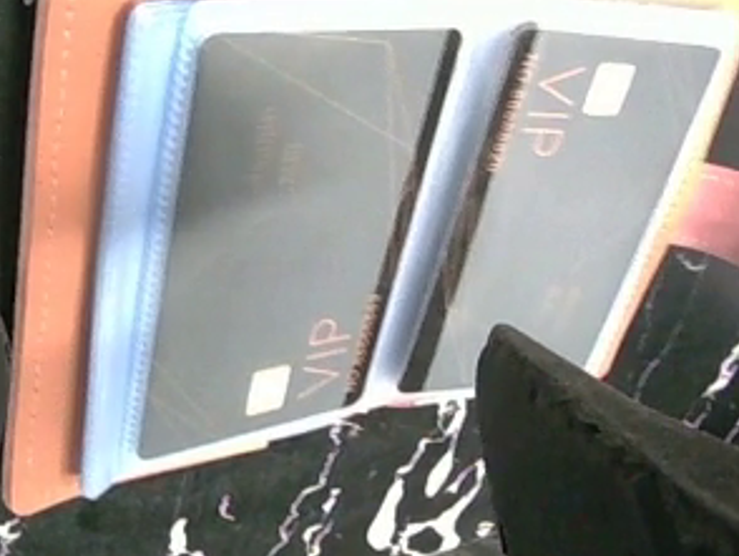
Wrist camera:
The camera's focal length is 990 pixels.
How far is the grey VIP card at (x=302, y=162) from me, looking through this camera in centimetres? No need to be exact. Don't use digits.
seventeen centimetres
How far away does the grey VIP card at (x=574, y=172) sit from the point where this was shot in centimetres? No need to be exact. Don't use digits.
twenty centimetres
